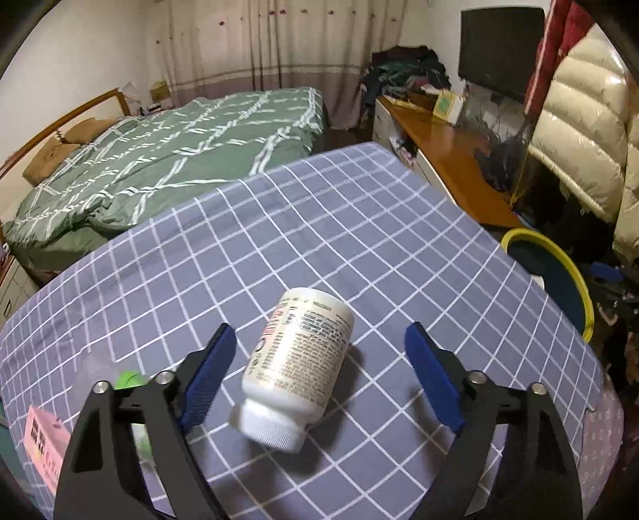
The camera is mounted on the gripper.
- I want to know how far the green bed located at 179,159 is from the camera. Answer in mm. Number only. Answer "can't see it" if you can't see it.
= 743
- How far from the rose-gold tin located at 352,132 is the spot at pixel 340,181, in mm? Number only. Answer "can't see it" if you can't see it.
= can't see it
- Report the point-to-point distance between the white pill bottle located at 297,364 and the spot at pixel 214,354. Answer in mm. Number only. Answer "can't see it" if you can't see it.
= 38
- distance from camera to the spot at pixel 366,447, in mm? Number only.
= 111
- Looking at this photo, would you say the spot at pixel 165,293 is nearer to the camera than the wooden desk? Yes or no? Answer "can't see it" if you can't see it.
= yes
